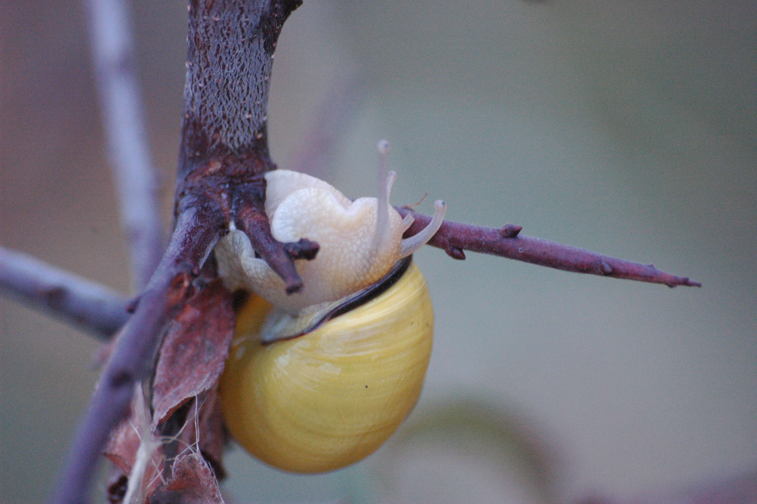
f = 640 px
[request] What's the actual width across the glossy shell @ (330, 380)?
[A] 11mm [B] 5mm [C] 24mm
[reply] C
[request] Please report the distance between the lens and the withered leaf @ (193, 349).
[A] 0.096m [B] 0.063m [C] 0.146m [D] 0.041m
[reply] B
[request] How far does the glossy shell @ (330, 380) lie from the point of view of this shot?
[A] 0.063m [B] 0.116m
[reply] A
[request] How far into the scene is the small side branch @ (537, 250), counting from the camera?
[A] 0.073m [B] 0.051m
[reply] B
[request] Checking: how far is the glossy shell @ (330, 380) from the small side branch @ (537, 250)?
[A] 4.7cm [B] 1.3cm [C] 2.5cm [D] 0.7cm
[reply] C
